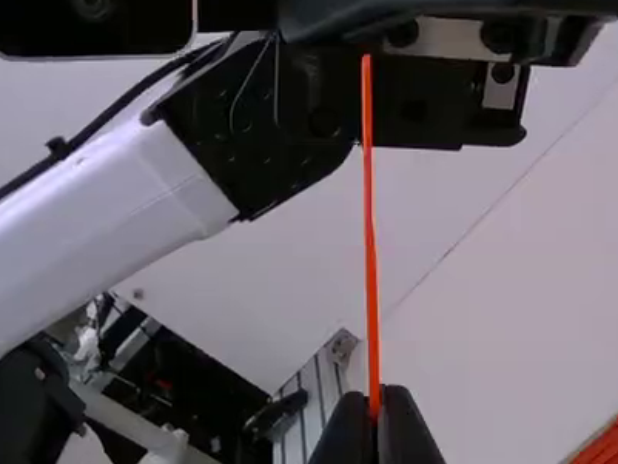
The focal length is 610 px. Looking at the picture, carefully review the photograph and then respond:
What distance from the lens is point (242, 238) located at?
837 mm

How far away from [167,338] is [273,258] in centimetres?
107.0

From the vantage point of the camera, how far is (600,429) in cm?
49.3

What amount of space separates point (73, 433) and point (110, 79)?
0.497m

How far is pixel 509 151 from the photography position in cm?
80.9

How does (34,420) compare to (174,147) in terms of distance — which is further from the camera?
(34,420)

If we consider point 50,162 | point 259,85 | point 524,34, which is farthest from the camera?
point 50,162

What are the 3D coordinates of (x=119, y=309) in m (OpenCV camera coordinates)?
(-0.529, 0.215, 1.775)

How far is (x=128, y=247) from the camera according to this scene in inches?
10.12

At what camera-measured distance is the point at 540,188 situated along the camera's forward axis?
0.774m

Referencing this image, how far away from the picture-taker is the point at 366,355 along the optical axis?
0.871 metres

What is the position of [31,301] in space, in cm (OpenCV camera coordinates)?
(-11.9, 3.0, 27.6)

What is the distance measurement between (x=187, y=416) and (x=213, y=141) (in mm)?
1882

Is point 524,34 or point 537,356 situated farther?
point 537,356

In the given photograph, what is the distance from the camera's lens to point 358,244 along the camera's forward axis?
2.787 feet

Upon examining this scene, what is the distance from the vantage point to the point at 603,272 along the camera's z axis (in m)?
0.598

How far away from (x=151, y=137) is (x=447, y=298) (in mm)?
624

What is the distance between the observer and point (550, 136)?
0.804m

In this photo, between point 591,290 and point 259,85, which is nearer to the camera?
point 259,85

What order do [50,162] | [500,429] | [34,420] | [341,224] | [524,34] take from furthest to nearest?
[341,224] > [500,429] > [34,420] > [50,162] > [524,34]

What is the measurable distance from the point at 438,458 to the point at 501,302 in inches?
26.30

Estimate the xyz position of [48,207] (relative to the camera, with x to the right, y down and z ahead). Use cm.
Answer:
(-10.5, -1.0, 25.6)

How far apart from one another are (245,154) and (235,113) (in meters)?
0.016
